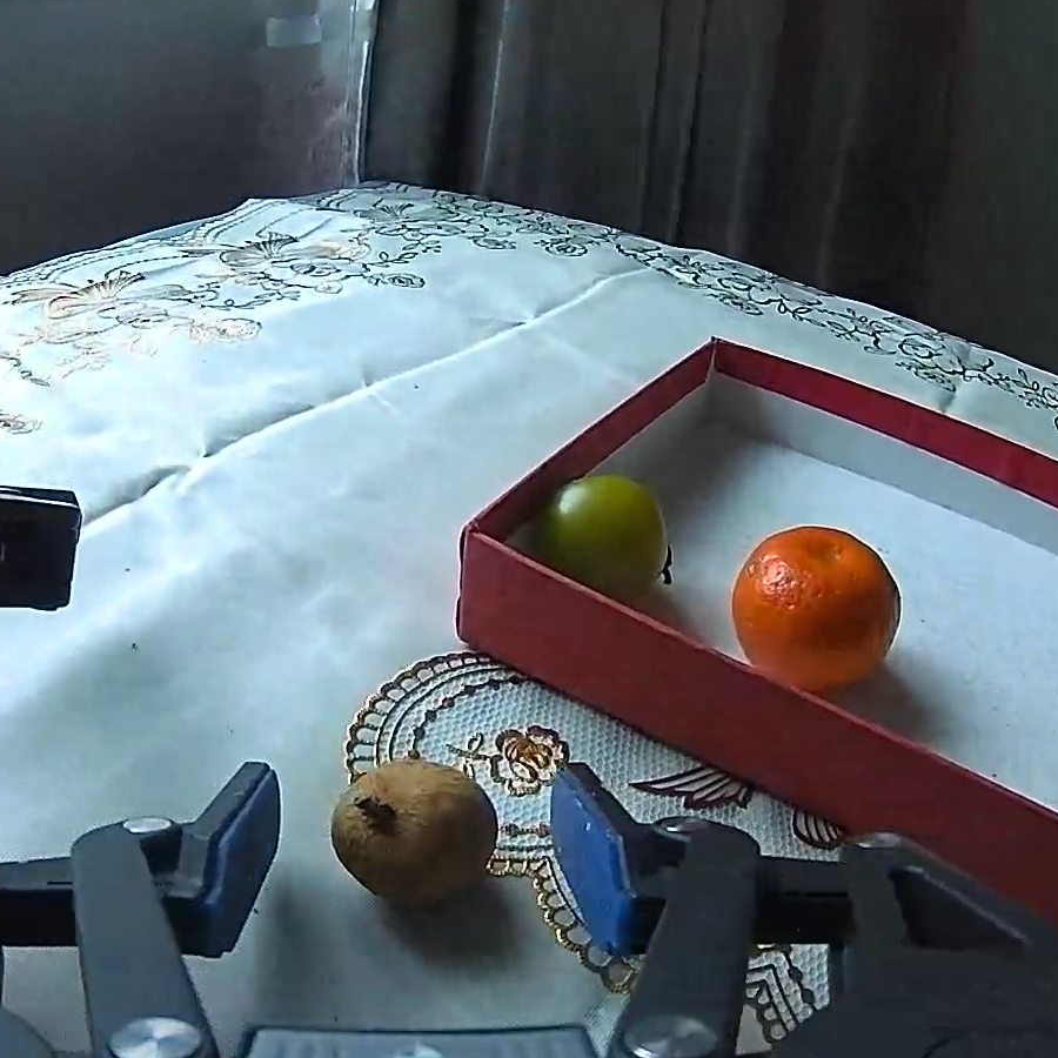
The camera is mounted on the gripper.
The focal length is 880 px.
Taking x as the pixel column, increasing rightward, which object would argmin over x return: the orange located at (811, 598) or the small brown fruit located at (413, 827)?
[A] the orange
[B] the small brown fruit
B
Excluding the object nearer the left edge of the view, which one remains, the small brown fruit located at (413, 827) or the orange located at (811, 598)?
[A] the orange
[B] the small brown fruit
A
